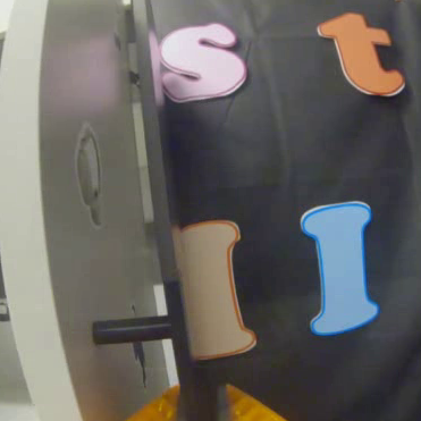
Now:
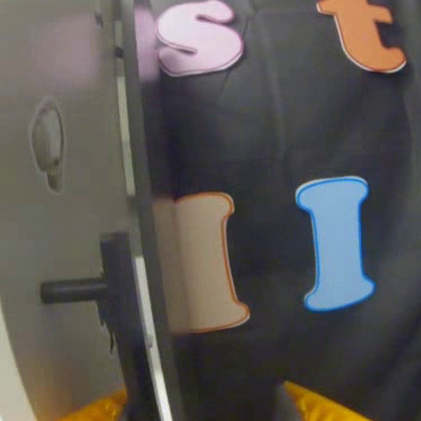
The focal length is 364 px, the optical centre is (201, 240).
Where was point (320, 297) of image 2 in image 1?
[326, 322]
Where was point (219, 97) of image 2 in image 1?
[223, 123]
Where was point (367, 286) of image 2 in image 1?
[371, 309]
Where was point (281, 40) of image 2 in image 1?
[283, 64]
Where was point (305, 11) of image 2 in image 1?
[306, 34]
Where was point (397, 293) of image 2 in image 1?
[401, 314]
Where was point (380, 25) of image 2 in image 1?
[379, 47]
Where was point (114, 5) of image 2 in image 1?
[128, 26]
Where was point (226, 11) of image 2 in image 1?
[228, 35]
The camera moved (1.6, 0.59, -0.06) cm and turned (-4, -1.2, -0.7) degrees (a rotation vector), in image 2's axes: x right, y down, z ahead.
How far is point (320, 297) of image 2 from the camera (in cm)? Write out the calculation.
Match in image 1: (326, 322)
Lens distortion: too large to triangulate
Estimated depth ≈ 43.1 cm
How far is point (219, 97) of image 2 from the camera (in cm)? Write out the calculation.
Match in image 1: (223, 123)
Lens distortion: too large to triangulate
Estimated depth ≈ 41.3 cm
